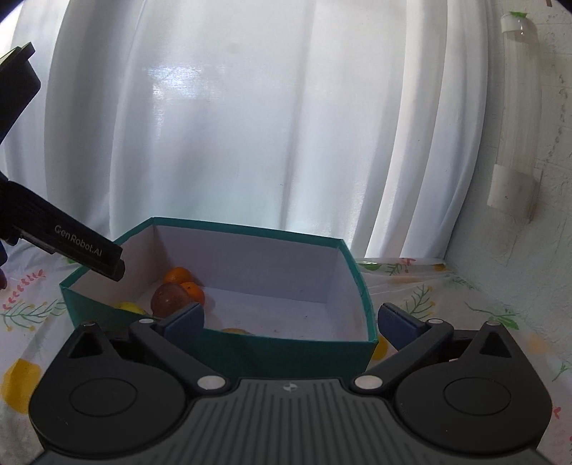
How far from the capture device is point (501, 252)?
42.3cm

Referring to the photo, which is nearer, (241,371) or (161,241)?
(241,371)

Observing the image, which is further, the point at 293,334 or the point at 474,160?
the point at 474,160

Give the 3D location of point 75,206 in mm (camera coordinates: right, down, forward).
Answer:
(-391, -65, 367)

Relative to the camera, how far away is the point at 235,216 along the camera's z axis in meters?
0.46

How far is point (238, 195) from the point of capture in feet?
1.44

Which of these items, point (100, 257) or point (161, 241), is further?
point (161, 241)

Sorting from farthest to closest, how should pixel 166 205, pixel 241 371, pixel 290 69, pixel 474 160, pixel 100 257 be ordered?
pixel 474 160, pixel 166 205, pixel 290 69, pixel 241 371, pixel 100 257

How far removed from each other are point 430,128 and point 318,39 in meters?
0.26

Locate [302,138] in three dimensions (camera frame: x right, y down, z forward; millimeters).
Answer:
(21, -168, 413)

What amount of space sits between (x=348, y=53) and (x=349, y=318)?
15.75 inches

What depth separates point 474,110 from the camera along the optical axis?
416 millimetres

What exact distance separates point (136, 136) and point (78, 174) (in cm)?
13.6

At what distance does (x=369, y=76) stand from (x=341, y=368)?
427 mm

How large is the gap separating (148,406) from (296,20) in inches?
18.74

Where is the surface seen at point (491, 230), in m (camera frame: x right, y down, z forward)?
(0.428, -0.024, 0.449)

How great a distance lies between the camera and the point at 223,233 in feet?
1.20

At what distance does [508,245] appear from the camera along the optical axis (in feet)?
1.32

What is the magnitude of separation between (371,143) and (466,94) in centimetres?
29.4

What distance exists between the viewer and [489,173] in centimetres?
43.4

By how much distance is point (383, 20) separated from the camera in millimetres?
322

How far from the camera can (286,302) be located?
39.1 centimetres

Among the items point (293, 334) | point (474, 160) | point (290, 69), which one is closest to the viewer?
point (293, 334)
